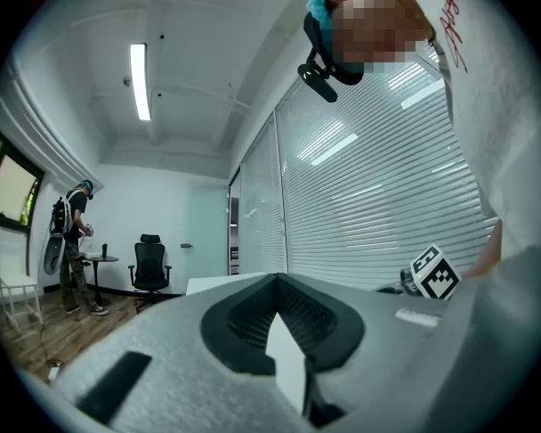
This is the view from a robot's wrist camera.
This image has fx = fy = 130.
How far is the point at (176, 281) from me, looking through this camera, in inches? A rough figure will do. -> ~85 inches.
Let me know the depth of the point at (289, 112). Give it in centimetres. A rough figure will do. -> ~103 centimetres.
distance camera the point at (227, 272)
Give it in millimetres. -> ~2647 millimetres.
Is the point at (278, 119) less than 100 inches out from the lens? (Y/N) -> Y.
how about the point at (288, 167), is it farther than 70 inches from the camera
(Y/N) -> N.
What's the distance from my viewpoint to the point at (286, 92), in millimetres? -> ~1033 millimetres.
